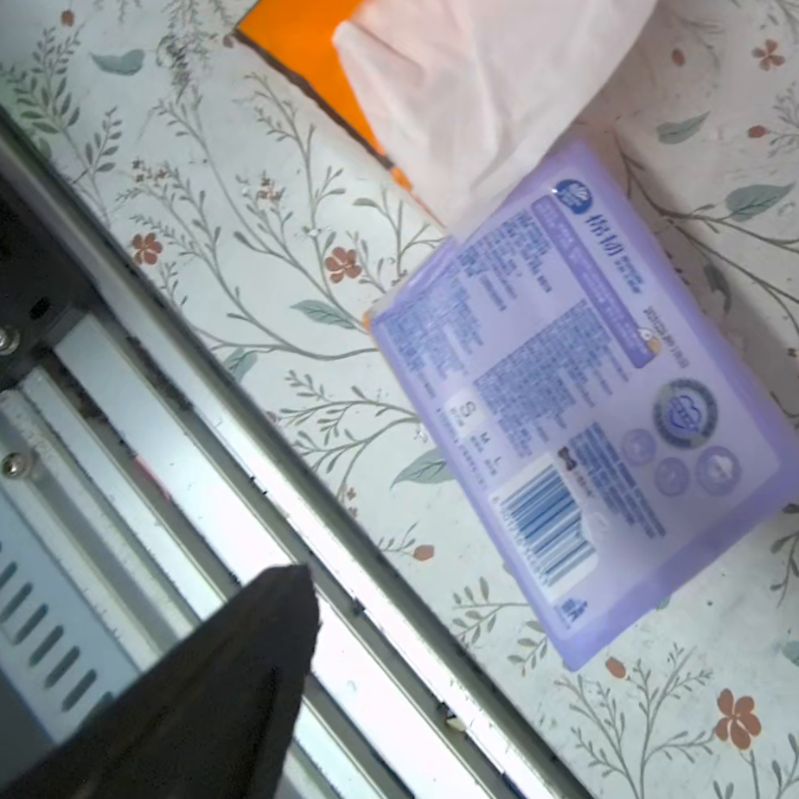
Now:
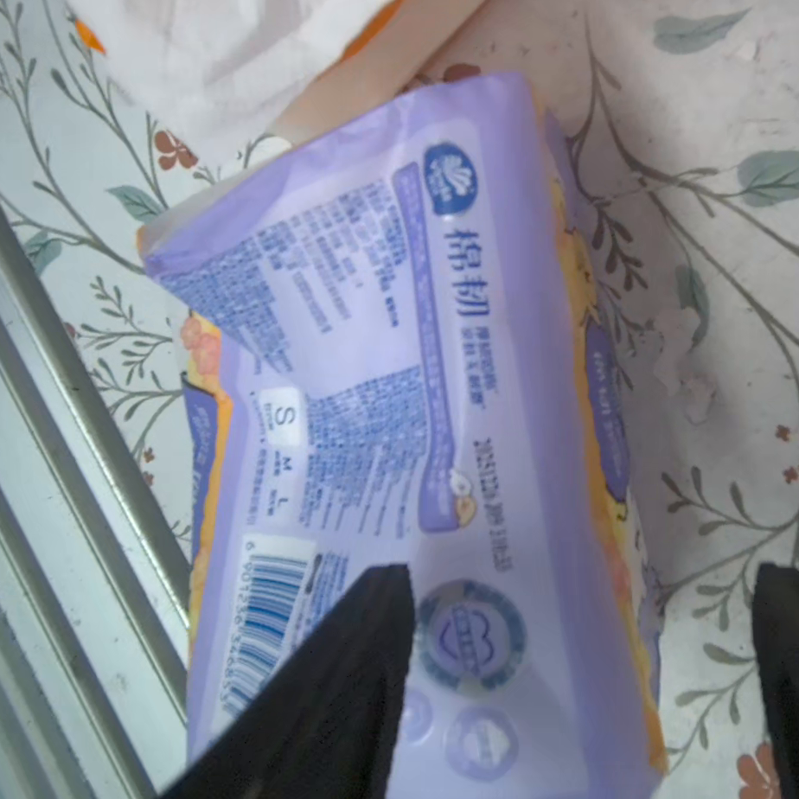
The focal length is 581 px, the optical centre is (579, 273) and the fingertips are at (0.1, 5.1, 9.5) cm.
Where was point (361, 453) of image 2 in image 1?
[542, 385]
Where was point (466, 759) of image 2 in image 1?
[714, 484]
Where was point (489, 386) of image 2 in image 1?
[640, 282]
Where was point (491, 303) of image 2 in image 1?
[623, 244]
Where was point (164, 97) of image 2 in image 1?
[446, 200]
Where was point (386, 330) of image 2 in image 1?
[542, 297]
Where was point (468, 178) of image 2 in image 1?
[585, 191]
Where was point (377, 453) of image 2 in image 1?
[561, 372]
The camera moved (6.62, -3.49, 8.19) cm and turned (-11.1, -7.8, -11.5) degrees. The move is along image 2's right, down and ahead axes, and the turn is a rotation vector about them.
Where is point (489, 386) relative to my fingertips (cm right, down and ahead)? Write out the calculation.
In image 1: (640, 282)
Lens distortion: small
Corrected for the turn = (640, 282) rotated by (11.1, 7.8, 11.5) degrees = (731, 189)
Parallax in x = 731 - 489 = 242 px
Pixels from centre = 731 - 579 = 152 px
Depth = (focal length * move right - pixels from centre * move ahead) / parallax = (581 * 6.62 - 152 * 8.19) / 242 = (3846.22 - 1244.88) / 242 = 2601.34 / 242 = 10.7 cm
Right of the camera = (x - centre x) * depth / focal length = (489 - 579) * 10.7 / 581 = -1.7 cm
Down from the camera = (y - centre y) * depth / focal length = (386 - 273) * 10.7 / 581 = 2.1 cm
From the fingertips = (right, down, depth) - fingertips = (-1.7, 2.1, 10.7) - (0.1, 5.1, 9.5) = (-1.8, -3.0, 1.2) cm
Between the fingers? no
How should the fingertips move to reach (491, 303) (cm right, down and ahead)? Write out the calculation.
In image 1: (623, 244)
Lens distortion: small
Corrected for the turn = (623, 244) rotated by (11.1, 7.8, 11.5) degrees = (723, 146)
Parallax in x = 723 - 491 = 232 px
Pixels from centre = 723 - 579 = 144 px
Depth = (focal length * move right - pixels from centre * move ahead) / parallax = (581 * 6.62 - 144 * 8.19) / 232 = (3846.22 - 1179.36) / 232 = 2666.86 / 232 = 11.5 cm
Right of the camera = (x - centre x) * depth / focal length = (491 - 579) * 11.5 / 581 = -1.7 cm
Down from the camera = (y - centre y) * depth / focal length = (303 - 273) * 11.5 / 581 = 0.6 cm
From the fingertips = (right, down, depth) - fingertips = (-1.7, 0.6, 11.5) - (0.1, 5.1, 9.5) = (-1.8, -4.5, 2.0) cm
Between the fingers? no
